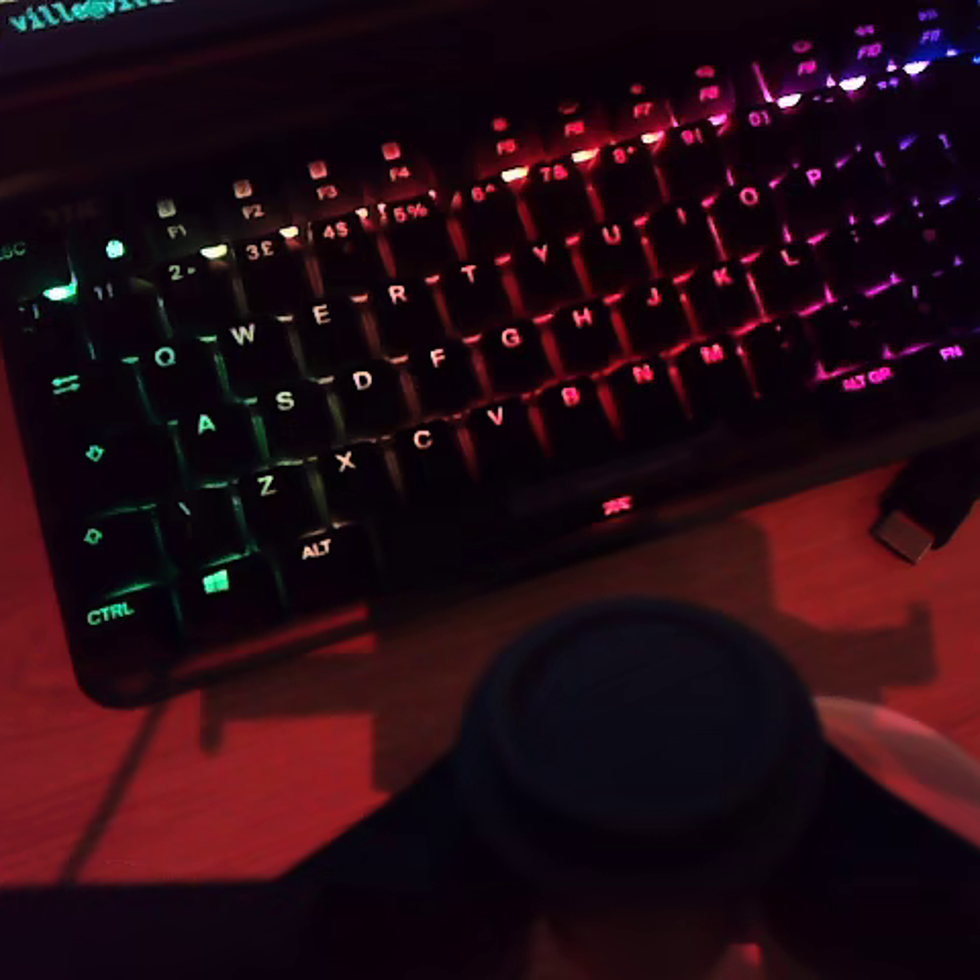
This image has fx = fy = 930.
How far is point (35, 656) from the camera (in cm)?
23.5
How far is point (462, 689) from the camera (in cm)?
23.7
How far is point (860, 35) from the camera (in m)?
0.257
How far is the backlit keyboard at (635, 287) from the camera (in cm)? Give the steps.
Actual size ≈ 12.4 cm
Edge pixels: (577, 69), (697, 517)
Size in pixels = √((697 - 577)² + (517 - 69)²) = 464 px
Distance = focal length · actual size / size in pixels = 930 · 12.4 / 464 = 24.9 cm
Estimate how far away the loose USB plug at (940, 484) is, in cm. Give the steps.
Actual size ≈ 4.2 cm
Edge pixels: (891, 550), (978, 434)
Size in pixels = √((978 - 891)² + (550 - 434)²) = 145 px
Distance = focal length · actual size / size in pixels = 930 · 4.2 / 145 = 26.9 cm
